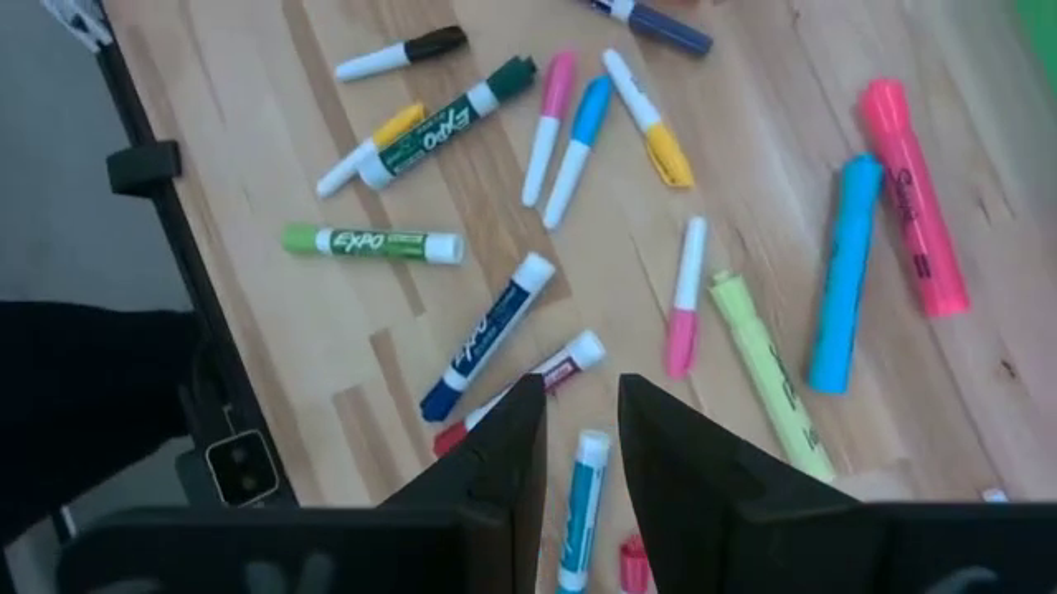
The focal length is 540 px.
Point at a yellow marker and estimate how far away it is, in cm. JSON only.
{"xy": [408, 117], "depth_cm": 31.8}
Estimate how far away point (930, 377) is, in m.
0.274
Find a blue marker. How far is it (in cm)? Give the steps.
Location: (864, 172)
Opposite edges: (826, 391), (866, 155)
Apparent size = sqrt((866 - 826)**2 + (391 - 155)**2) = 239 px
True size ~ 11.9 cm
Depth = focal length * true size / apparent size = 540 * 11.9 / 239 = 26.9 cm
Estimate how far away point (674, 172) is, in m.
0.289
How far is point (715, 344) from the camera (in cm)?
29.7
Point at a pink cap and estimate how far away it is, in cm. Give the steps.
Location: (559, 80)
Opposite edges: (550, 116), (567, 49)
Apparent size = sqrt((567 - 550)**2 + (116 - 49)**2) = 69 px
True size ~ 4.0 cm
Depth = focal length * true size / apparent size = 540 * 4.0 / 69 = 31.3 cm
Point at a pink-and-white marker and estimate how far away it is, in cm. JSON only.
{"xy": [582, 353], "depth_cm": 29.8}
